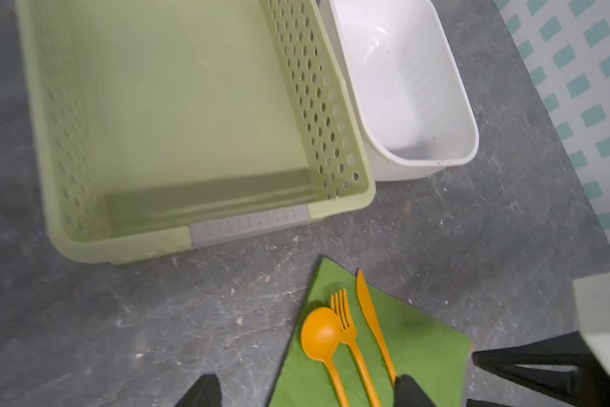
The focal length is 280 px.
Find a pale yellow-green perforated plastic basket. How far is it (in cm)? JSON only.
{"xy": [315, 98], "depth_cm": 27.4}
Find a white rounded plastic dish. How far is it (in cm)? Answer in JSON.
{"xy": [398, 167], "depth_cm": 28.8}
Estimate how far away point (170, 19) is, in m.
0.287
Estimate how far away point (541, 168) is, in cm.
48.3
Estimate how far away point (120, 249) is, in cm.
15.1
